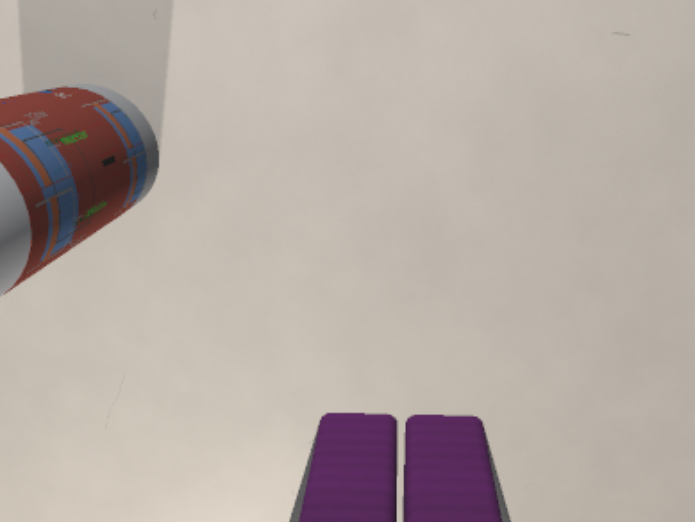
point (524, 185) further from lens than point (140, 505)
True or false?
false
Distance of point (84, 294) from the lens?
34.7 centimetres
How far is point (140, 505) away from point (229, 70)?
25.0 centimetres
